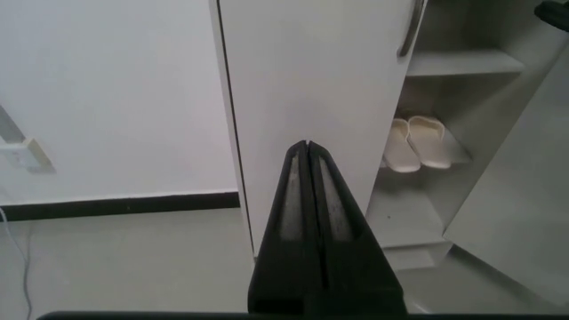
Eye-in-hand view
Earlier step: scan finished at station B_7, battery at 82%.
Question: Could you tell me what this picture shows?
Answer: A dark gripper points toward a white cabinet with an open shelf section holding a pair of pale slippers, next to a white wall and a light floor.

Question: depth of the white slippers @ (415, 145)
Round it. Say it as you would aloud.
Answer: Sixty-three centimetres.

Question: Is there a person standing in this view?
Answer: No, nobody is visible.

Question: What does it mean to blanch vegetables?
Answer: Boil briefly, then chill in ice water

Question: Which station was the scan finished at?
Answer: Station B_7

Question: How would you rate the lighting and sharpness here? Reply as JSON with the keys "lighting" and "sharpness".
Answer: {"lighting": "dim and fairly even", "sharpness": "slightly soft"}

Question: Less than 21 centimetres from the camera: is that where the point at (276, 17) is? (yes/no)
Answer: No.

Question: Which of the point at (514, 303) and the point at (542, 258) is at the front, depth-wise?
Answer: The point at (542, 258).

